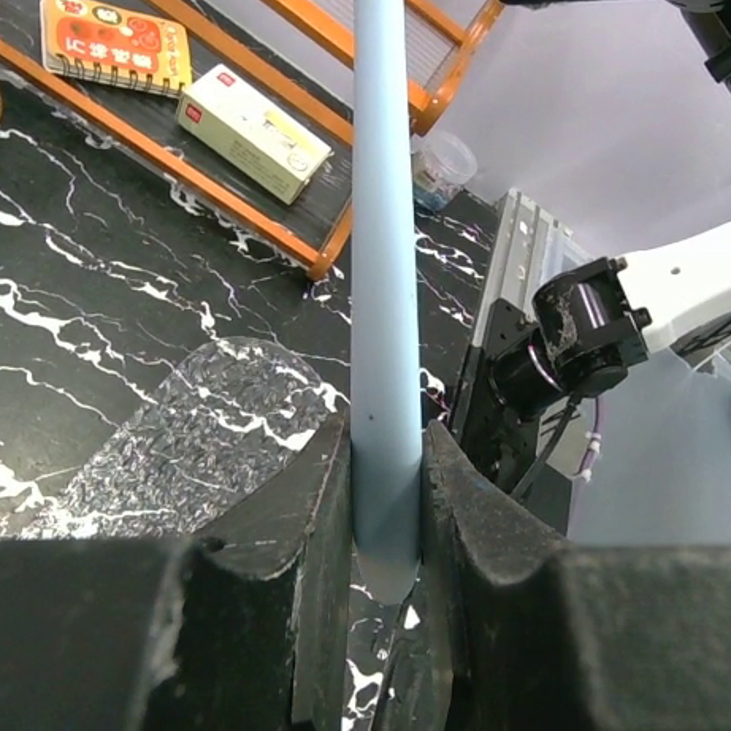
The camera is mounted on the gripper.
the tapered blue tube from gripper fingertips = 4.6 centimeters
